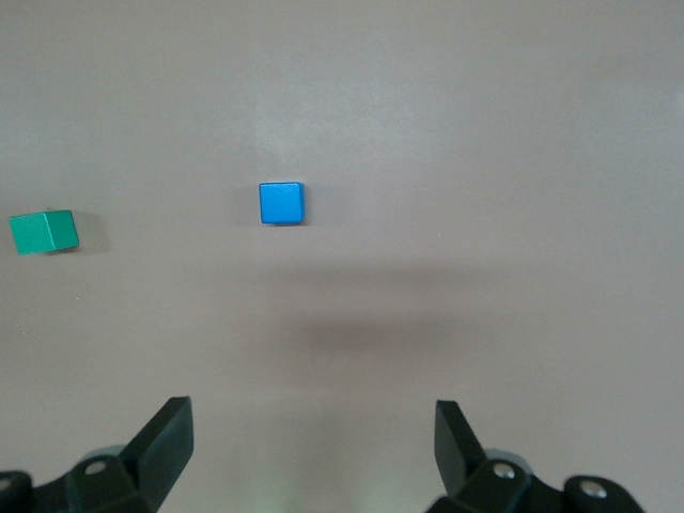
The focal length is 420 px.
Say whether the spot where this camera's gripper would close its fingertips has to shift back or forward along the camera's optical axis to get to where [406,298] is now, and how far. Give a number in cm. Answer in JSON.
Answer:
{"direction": "forward", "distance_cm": 41.3}

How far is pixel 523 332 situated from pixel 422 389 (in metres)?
0.164

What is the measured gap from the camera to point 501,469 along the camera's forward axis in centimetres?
10.4

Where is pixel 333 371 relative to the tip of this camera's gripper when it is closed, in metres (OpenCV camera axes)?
(-0.005, 0.103, 0.432)

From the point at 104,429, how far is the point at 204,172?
0.415m

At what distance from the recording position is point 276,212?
510 millimetres

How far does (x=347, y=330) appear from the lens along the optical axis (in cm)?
58.5

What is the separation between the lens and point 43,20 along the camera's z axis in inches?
20.46

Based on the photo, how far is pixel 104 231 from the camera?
56.5cm

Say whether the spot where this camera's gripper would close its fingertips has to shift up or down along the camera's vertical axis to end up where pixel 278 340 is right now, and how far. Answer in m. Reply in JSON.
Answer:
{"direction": "down", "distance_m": 0.057}

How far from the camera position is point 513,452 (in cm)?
61.5

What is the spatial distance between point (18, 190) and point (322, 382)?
0.494 meters

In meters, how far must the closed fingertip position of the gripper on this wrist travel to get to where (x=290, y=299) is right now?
0.420

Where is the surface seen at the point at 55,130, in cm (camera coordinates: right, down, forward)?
(-38.4, -16.9, 54.3)

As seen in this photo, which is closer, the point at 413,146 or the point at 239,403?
the point at 413,146

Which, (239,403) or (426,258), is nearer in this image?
(426,258)

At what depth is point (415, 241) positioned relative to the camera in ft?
1.848

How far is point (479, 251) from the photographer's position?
56.4cm

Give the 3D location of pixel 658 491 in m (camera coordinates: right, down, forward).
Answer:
(0.475, 0.352, 0.622)

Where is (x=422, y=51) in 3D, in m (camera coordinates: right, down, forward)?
(0.099, -0.262, 0.521)

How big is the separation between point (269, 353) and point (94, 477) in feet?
1.637

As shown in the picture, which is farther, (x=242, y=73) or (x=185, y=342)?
(x=185, y=342)

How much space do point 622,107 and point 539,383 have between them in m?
0.390

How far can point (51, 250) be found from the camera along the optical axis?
524 mm

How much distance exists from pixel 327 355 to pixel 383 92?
1.197 ft
